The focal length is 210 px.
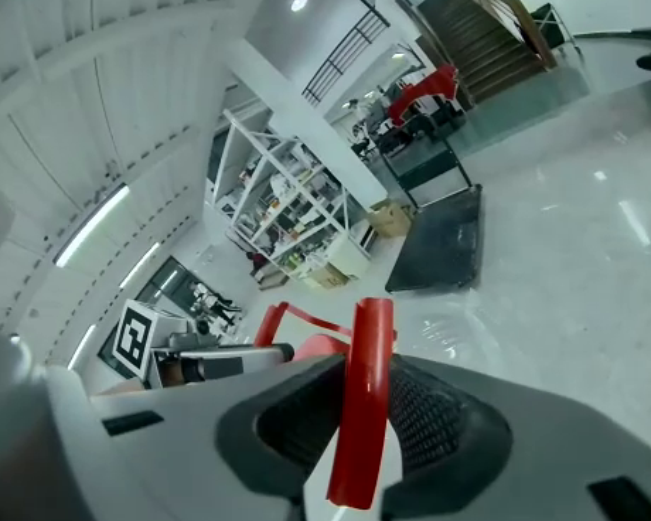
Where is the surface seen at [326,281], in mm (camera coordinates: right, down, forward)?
(4, 228, 2381)

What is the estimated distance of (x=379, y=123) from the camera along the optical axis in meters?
3.421

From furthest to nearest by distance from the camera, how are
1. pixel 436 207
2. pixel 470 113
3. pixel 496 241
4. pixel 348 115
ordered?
pixel 348 115 → pixel 470 113 → pixel 436 207 → pixel 496 241

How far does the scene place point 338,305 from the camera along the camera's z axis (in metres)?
2.083

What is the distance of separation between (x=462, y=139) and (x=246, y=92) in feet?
23.132

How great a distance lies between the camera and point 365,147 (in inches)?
259.57

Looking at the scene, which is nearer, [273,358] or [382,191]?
[273,358]

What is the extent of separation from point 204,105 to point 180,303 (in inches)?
205.81

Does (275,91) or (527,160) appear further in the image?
(275,91)

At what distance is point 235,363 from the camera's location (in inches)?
7.90

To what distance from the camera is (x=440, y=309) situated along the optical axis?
3.594ft

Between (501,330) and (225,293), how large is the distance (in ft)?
20.980

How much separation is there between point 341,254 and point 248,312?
13.374ft

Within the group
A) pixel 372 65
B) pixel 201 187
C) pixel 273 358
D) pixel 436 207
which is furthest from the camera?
pixel 372 65

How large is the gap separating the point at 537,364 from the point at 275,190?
2471 mm

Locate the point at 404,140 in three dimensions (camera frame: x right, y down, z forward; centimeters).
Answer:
(140.5, -226.5, 349.2)

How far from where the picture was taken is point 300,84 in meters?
7.028

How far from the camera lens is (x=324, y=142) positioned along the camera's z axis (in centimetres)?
198.7

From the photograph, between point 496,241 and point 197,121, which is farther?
point 197,121

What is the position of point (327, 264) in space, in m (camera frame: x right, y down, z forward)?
(0.019, 0.037, 2.151)

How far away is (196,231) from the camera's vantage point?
5.768m

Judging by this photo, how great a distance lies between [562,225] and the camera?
0.693 m

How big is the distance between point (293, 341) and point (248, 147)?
7.630 feet
